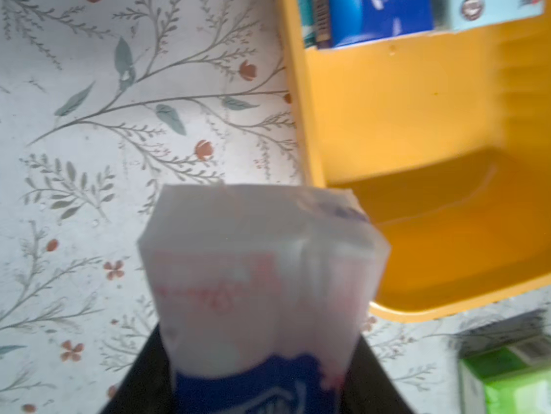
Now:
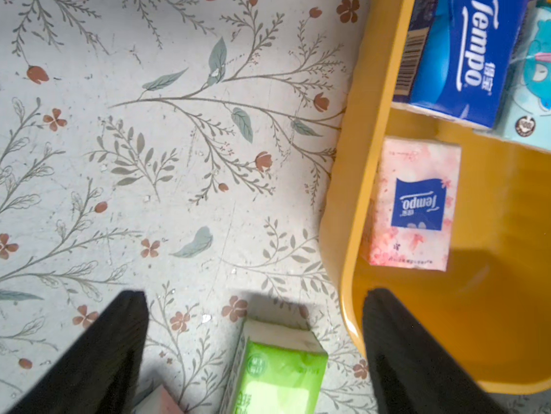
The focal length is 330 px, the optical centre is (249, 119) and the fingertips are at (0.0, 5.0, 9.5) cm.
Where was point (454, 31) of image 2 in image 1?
out of view
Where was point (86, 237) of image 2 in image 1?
[47, 277]
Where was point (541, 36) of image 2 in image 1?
out of view
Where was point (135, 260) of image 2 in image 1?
[103, 285]
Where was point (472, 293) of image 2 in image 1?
[489, 191]
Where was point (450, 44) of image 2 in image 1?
out of view
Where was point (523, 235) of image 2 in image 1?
[522, 112]
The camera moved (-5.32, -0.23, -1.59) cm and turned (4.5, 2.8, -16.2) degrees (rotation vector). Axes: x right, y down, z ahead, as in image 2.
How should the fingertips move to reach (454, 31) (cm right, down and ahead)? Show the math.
Same point in image 1: out of view, so can't triangulate
Depth by eye ≈ 16.3 cm
Right of the camera ≈ 10.1 cm
Down from the camera ≈ -4.1 cm
Offset = (right, down, depth) - fingertips = (10.1, -4.1, 16.3) - (0.0, 5.0, 9.5) = (10.1, -9.1, 6.8) cm
Would closing now pinch that exact spot? no
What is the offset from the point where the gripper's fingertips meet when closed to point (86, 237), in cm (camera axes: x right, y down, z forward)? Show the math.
Same point in image 1: (47, 277)
Lens distortion: small
With the camera's turn undone = (47, 277) rotated by (-4.5, -2.8, 16.2) degrees = (-27, 245)
Parallax in x = -27 - 86 = -113 px
Pixels from centre = -27 - 249 = -276 px
Depth = (focal length · move right - pixels from centre · move ahead) / parallax = (330 · (-5.32) - (-276) · (-1.59)) / (-113) = (-1755.6 - 438.84) / (-113) = -2194.44 / (-113) = 19.4 cm
Right of the camera ≈ -9.7 cm
Down from the camera ≈ 6.5 cm
Offset = (right, down, depth) - fingertips = (-9.7, 6.5, 19.4) - (0.0, 5.0, 9.5) = (-9.7, 1.5, 9.9) cm
Would closing now pinch that exact spot? no
